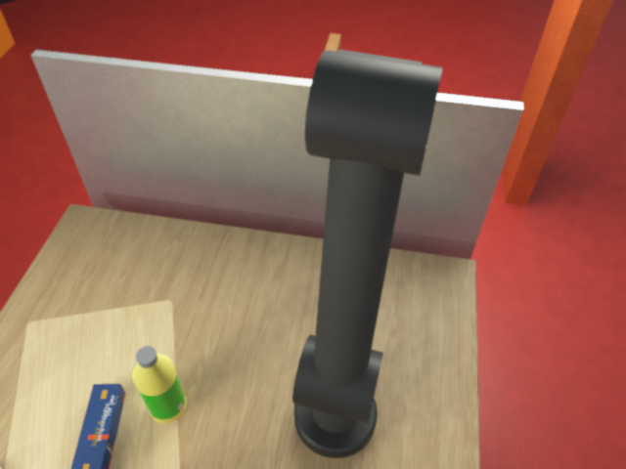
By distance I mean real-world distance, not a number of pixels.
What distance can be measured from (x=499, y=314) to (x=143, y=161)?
49.24 inches

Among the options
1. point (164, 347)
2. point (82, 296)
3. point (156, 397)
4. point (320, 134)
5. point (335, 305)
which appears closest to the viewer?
point (320, 134)

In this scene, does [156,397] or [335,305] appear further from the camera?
[156,397]

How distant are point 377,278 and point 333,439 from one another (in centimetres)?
35.7

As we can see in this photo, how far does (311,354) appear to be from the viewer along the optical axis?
804 millimetres

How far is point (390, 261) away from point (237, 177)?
0.38 meters

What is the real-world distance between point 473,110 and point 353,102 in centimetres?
56.3

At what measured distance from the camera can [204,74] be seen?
1044mm

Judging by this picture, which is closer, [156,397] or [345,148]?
[345,148]

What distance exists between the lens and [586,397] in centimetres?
167.7

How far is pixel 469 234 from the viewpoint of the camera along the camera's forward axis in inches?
48.65

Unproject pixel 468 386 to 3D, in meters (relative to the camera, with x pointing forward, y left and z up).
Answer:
(0.986, -0.272, -0.267)

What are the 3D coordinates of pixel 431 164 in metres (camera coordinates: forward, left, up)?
(1.109, -0.235, 0.138)

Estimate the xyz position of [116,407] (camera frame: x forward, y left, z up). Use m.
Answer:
(0.923, 0.323, -0.286)

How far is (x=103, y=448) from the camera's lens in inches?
34.25

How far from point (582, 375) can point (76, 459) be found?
147.3 cm

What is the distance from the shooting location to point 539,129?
1928mm

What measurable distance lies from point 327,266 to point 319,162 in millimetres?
531

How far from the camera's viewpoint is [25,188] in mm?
2242

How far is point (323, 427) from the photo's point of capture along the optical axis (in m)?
0.89

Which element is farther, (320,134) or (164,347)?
(164,347)

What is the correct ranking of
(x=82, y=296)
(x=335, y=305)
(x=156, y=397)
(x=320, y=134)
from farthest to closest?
(x=82, y=296) > (x=156, y=397) > (x=335, y=305) > (x=320, y=134)

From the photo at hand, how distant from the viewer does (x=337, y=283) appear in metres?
0.66
